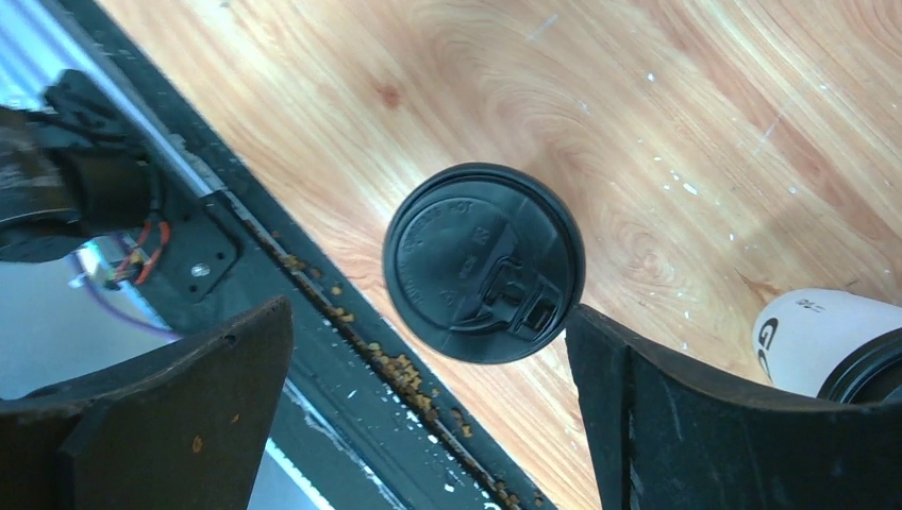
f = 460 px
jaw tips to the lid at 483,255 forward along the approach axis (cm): 3.8
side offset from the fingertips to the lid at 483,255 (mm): right: 21
